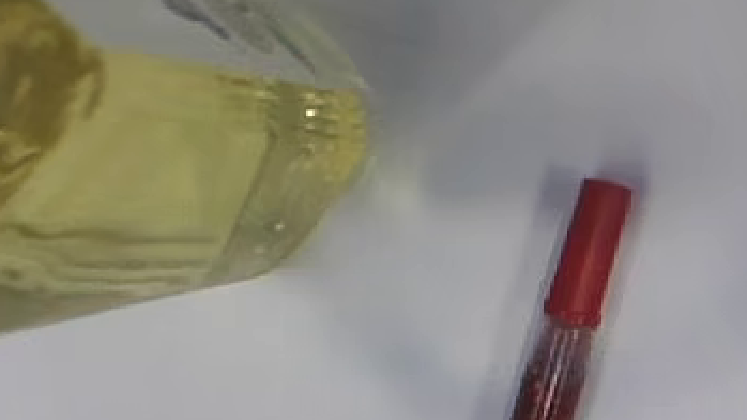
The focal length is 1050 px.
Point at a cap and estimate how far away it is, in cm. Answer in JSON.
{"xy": [576, 296], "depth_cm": 23.7}
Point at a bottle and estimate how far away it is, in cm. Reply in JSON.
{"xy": [5, 125], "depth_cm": 14.1}
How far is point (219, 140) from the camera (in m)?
0.189
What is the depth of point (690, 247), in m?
0.240
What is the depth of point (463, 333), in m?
0.259
